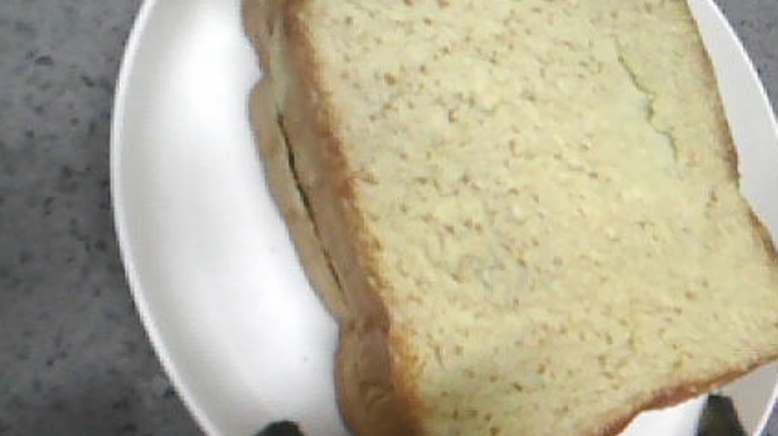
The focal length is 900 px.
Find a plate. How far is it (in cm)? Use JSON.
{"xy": [236, 321], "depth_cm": 19.4}
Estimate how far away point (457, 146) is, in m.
0.186
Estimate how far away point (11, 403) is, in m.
0.177
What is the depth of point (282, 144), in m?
0.190
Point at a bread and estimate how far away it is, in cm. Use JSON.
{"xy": [537, 256], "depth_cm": 19.3}
